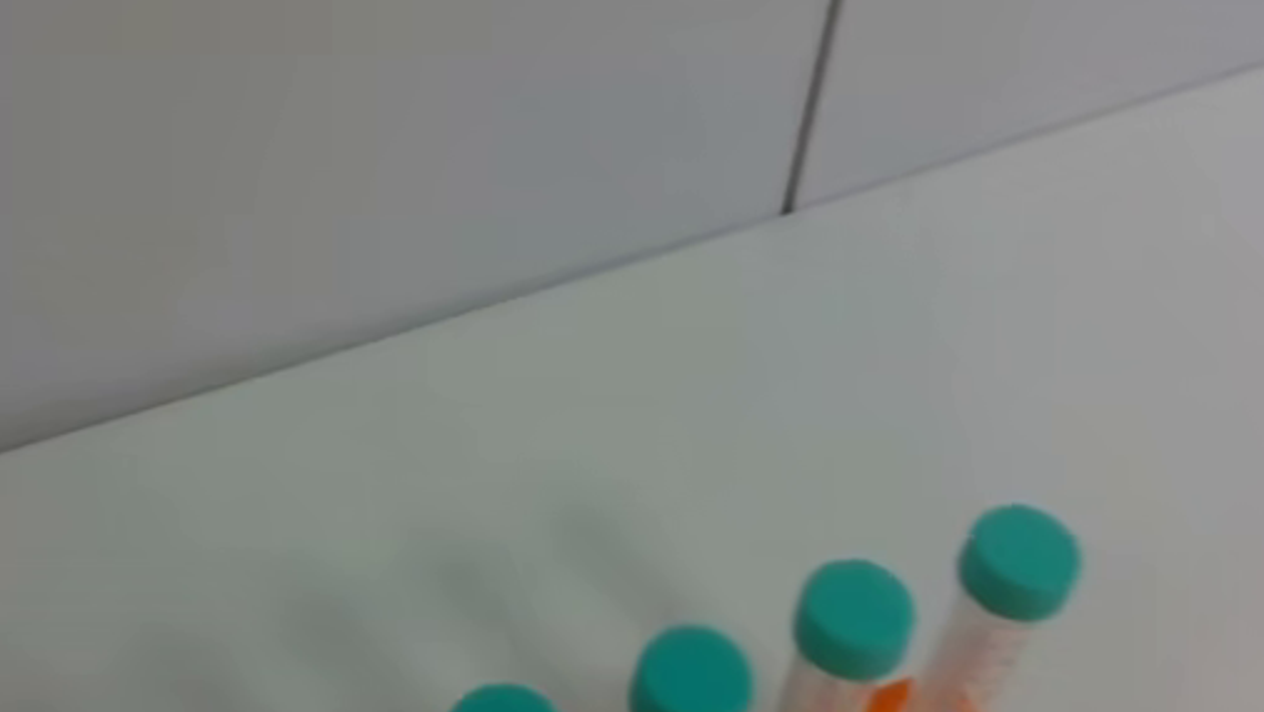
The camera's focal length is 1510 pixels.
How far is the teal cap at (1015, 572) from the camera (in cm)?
28.3
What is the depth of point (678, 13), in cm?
38.6
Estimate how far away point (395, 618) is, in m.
0.382
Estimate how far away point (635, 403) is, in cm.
42.9
